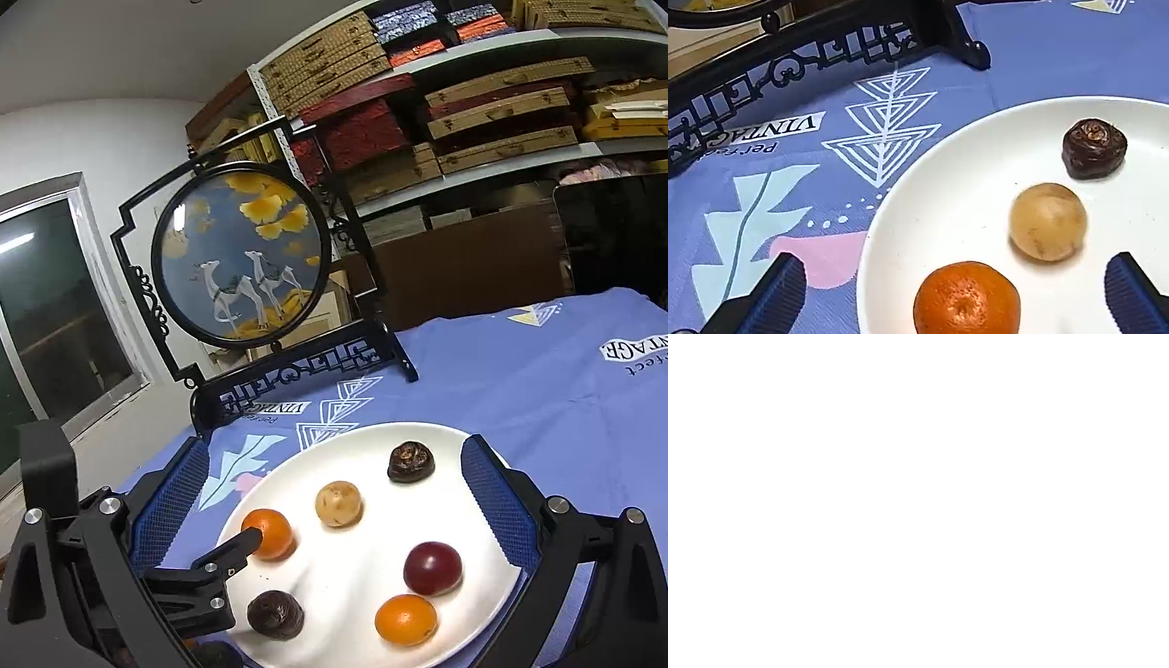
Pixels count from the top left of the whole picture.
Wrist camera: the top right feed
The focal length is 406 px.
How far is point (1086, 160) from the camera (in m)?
0.25
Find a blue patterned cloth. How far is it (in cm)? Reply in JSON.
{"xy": [1092, 46], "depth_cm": 42.5}
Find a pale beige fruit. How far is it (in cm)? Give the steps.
Position in the image: (1047, 222)
Edge pixels: (1048, 182), (1048, 263)
Size in the image = 263 - 182 = 81 px
Actual size ~ 4.2 cm
Depth = focal length * actual size / size in the image = 406 * 4.2 / 81 = 21.1 cm
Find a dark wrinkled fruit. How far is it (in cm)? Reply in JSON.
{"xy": [1093, 149], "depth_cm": 24.7}
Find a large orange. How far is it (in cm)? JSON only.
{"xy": [967, 314], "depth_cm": 14.9}
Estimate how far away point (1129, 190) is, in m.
0.24
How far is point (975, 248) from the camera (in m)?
0.22
